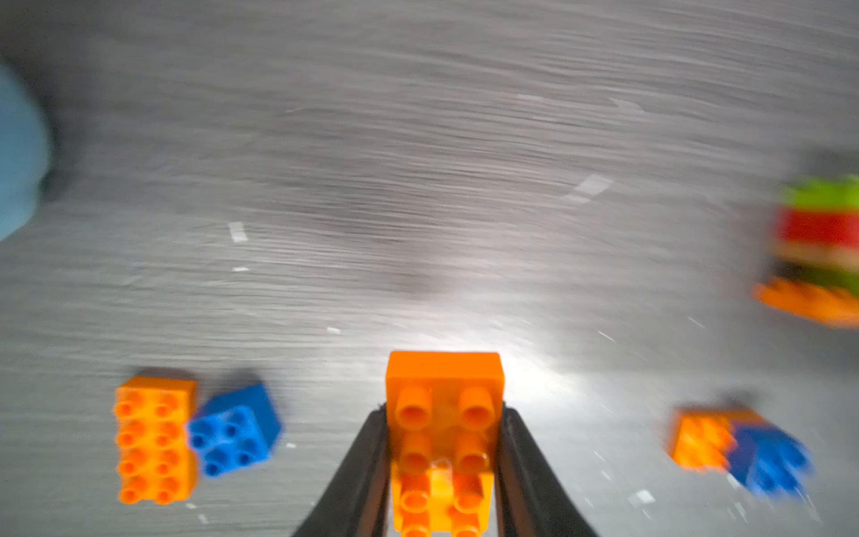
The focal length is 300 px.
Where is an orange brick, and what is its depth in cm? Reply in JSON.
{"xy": [153, 409], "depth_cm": 15.2}
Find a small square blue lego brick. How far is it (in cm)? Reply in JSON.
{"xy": [234, 429], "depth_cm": 15.2}
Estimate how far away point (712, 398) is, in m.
0.206
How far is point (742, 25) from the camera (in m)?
0.162
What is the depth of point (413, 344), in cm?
17.4
